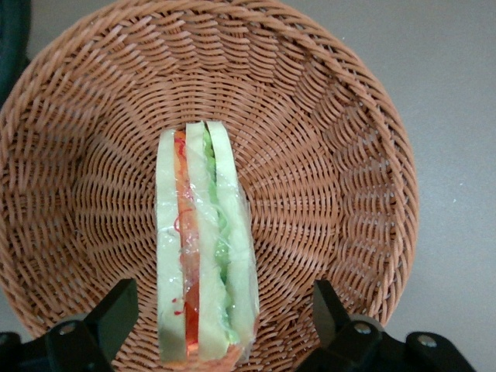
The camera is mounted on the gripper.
Position of the sandwich w.r.t. the fingertips, camera axes x right, y down, z forward, in cm. (-0.8, -0.7, -2.2)
